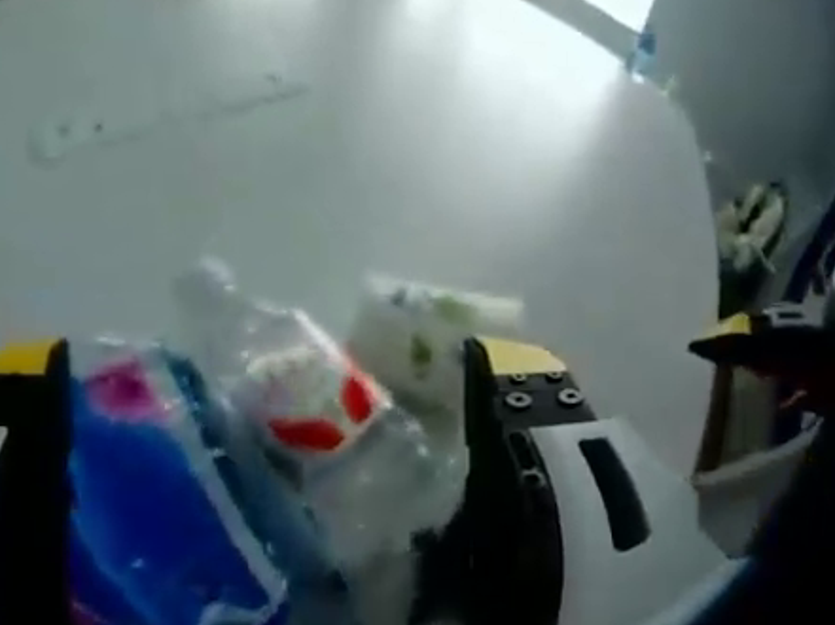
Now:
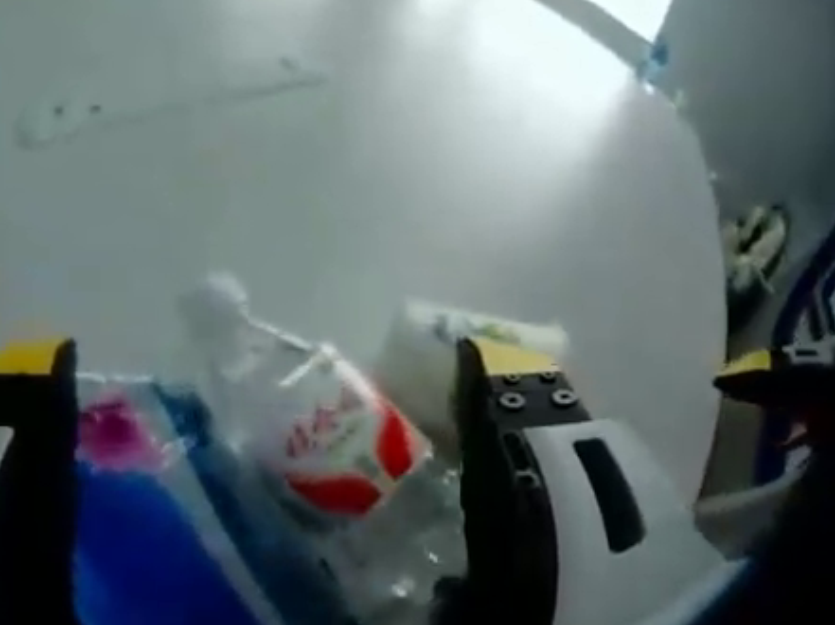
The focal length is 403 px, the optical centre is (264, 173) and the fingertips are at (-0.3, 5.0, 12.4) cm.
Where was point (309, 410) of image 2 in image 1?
[282, 367]
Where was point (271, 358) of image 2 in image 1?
[252, 324]
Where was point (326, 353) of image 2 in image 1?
[298, 320]
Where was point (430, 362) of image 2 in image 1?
[392, 328]
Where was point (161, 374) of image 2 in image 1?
[168, 341]
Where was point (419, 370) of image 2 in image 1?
[384, 335]
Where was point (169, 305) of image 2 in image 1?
[165, 292]
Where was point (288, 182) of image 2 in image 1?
[275, 183]
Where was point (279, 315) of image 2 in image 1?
[264, 296]
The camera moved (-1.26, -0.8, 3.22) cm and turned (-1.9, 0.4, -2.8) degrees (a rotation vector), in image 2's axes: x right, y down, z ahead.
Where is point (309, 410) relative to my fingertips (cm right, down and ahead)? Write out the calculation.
Match in image 1: (282, 367)
Lens distortion: too large to triangulate
Depth ≈ 11.9 cm
Right of the camera ≈ 1.5 cm
Down from the camera ≈ 8.1 cm
From the fingertips = (right, down, depth) − fingertips = (1.5, 8.1, 11.9) − (-0.3, 5.0, 12.4) = (1.8, 3.1, -0.5) cm
Is that point where the fingertips would close? no
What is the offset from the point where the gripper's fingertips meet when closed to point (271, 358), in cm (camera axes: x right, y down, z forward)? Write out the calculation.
Match in image 1: (252, 324)
Lens distortion: too large to triangulate
Depth ≈ 13.9 cm
Right of the camera ≈ 0.3 cm
Down from the camera ≈ 6.9 cm
From the fingertips = (right, down, depth) − fingertips = (0.3, 6.9, 13.9) − (-0.3, 5.0, 12.4) = (0.6, 1.9, 1.5) cm
Is that point where the fingertips would close? no
